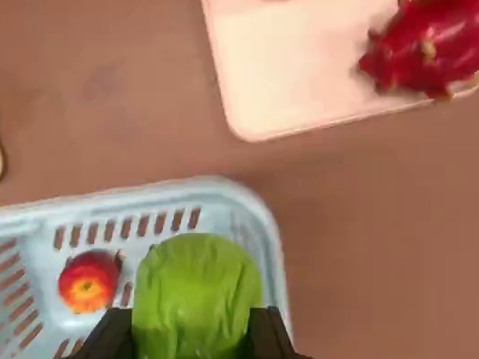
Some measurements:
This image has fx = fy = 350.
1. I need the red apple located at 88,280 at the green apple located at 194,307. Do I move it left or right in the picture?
right
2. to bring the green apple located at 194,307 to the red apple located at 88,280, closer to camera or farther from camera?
farther
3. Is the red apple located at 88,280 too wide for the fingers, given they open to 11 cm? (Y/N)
N
